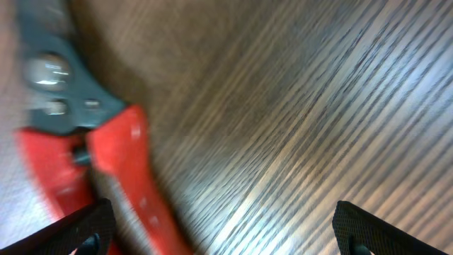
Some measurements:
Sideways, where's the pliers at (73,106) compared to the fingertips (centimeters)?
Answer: 5.9 centimeters left.
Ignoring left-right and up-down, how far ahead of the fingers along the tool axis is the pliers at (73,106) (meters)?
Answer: Roughly 0.012 meters ahead of the tips.
